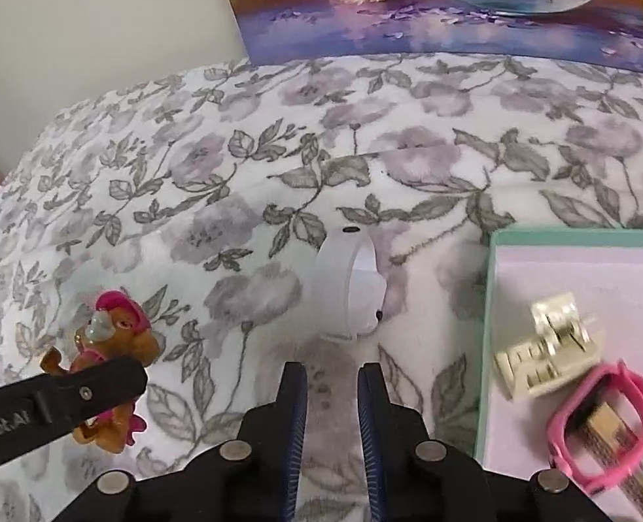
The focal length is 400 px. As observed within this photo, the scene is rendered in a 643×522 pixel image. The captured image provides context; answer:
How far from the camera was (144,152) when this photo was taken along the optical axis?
418 mm

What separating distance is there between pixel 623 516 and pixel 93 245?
45.8 centimetres

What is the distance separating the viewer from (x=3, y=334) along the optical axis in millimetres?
330

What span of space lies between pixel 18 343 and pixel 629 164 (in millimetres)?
561

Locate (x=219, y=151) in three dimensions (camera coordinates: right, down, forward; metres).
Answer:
(-0.098, -0.105, 0.369)

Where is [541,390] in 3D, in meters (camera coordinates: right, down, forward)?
(0.108, 0.063, 0.169)

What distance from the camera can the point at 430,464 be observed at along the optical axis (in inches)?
2.82

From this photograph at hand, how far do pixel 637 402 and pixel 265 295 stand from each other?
22.5 cm

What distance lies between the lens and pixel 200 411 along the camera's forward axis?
8.98 inches

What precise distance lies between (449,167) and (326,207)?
93mm

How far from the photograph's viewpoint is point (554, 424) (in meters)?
0.151

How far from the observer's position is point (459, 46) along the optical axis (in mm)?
351

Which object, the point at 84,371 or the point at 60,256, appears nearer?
the point at 84,371

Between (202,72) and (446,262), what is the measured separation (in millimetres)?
438

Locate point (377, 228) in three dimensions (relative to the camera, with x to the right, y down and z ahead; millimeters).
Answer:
(37, -21, 264)

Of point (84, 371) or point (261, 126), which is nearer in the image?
point (84, 371)

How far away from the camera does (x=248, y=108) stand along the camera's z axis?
39.8 centimetres

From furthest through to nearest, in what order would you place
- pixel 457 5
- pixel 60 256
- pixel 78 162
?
pixel 78 162
pixel 60 256
pixel 457 5

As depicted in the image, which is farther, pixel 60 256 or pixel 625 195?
pixel 60 256

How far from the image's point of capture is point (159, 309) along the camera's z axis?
0.282 metres

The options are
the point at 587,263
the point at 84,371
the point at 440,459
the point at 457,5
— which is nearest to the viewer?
the point at 440,459

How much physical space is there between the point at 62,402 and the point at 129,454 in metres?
0.162

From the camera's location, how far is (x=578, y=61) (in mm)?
305
